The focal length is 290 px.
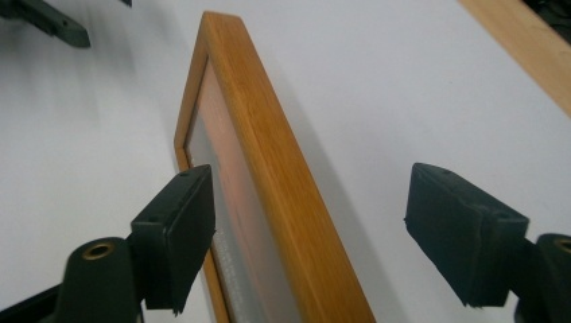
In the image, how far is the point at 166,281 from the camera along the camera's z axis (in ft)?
0.22

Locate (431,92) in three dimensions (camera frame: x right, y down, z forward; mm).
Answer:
(136, -64, 270)

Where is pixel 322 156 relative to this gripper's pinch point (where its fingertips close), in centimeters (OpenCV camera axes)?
(2.2, -1.0, 12.8)

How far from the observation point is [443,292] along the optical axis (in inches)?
7.79

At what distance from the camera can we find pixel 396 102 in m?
0.27

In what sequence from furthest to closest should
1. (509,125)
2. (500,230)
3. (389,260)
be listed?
(509,125) → (389,260) → (500,230)

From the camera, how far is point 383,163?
23.9 cm

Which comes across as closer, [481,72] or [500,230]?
[500,230]

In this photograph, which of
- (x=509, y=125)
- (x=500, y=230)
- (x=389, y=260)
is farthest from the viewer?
(x=509, y=125)

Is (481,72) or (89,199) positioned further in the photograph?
(481,72)

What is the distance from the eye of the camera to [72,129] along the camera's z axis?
0.816ft

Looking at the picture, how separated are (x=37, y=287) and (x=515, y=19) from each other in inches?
19.79

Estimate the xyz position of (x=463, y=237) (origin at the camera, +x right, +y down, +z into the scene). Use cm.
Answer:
(4.3, 1.8, 7.0)

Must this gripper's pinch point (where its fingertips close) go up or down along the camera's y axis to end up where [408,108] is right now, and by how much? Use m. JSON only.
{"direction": "up", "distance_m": 0.054}

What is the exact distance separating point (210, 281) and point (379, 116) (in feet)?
0.62

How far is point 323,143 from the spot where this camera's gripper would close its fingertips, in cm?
13.7

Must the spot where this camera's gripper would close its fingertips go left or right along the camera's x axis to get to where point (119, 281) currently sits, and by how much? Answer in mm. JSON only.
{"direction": "left", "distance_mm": 40}

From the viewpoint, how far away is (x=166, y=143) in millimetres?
244

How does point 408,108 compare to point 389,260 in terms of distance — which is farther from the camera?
point 408,108

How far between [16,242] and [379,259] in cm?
26.0

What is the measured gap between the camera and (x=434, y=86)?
0.27 m

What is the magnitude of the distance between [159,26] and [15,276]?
248 millimetres

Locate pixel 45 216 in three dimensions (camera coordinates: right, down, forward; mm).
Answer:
(-180, 41, 218)

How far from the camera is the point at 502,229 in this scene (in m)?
0.06

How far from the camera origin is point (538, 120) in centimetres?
25.9

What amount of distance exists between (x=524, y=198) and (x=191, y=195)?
261 millimetres

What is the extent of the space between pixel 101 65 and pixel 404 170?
11.54 inches
